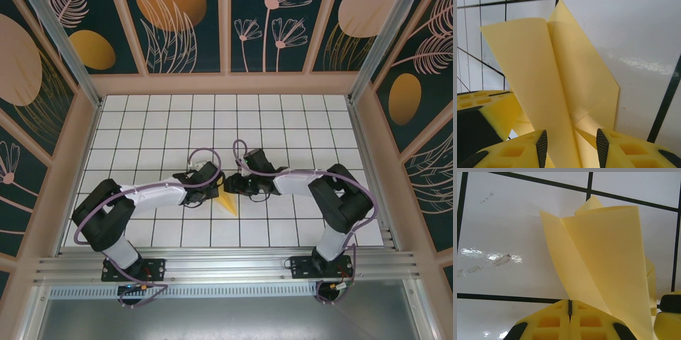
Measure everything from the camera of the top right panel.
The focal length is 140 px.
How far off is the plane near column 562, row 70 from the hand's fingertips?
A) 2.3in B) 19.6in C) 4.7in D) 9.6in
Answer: A
